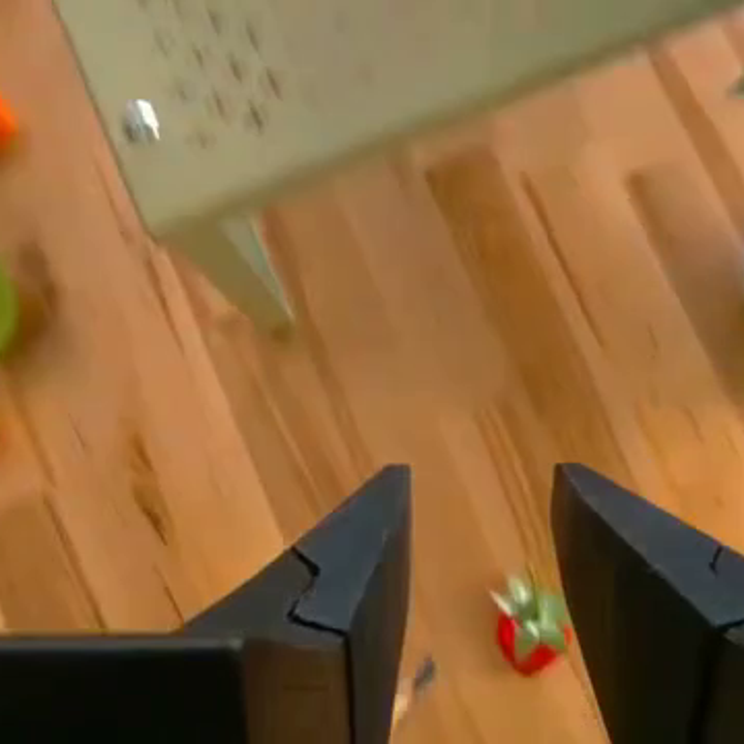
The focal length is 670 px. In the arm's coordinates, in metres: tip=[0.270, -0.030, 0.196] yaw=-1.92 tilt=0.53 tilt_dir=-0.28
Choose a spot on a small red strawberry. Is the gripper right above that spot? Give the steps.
Small red strawberry: pixel (530, 625)
Where the gripper would land: (468, 483)
Offset right in the image ~ 0.027 m
Offset up in the image ~ -0.063 m
Image right, in the arm's axes = (cos(yaw), sin(yaw)) = (cos(-1.92), sin(-1.92)) = (-0.342, -0.940)
Image up, in the arm's axes = (-sin(yaw), cos(yaw)) = (0.940, -0.342)
Move = offset right * image right + offset up * image up = 0.027 * (-0.342, -0.940) + (-0.063) * (0.940, -0.342) = (-0.068, -0.004) m
New position = tip + move = (0.270, -0.030) + (-0.068, -0.004) = (0.202, -0.034) m
Length of the move = sqrt((-0.068)**2 + (-0.004)**2) = 0.068 m
Lined up (within 0.02 m)? 0.068 >= 0.02, so no
